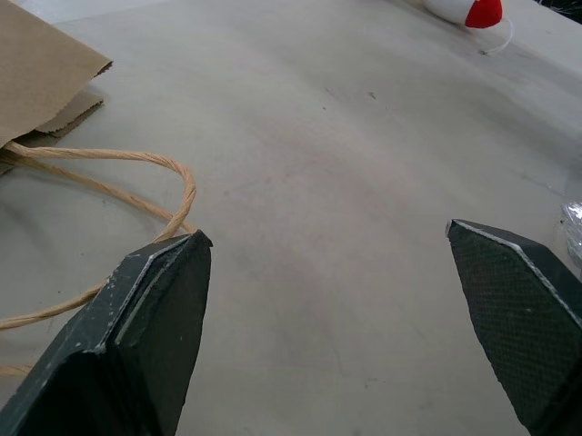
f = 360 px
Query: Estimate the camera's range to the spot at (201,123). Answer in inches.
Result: The depth is 7.8 in.
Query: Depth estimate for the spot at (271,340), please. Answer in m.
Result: Roughly 0.130 m from the viewpoint.
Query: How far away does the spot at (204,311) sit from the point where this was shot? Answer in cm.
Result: About 9.3 cm.
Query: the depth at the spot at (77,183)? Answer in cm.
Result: 15.3 cm, roughly.
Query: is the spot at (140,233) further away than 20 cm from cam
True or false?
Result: False
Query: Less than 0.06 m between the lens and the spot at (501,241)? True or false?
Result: False
